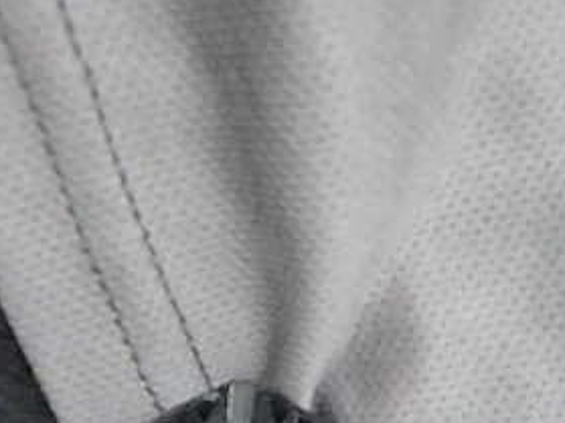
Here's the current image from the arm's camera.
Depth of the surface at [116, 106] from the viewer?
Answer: about 15.0 cm
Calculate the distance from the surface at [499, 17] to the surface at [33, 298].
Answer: about 8.9 cm
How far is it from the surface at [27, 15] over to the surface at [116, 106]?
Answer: about 1.9 cm
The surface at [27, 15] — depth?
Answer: about 14.6 cm
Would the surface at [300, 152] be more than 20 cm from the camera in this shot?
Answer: no
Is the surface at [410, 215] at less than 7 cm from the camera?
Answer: no
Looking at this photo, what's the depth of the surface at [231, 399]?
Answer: about 14.3 cm
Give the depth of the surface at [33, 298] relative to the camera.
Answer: about 15.1 cm
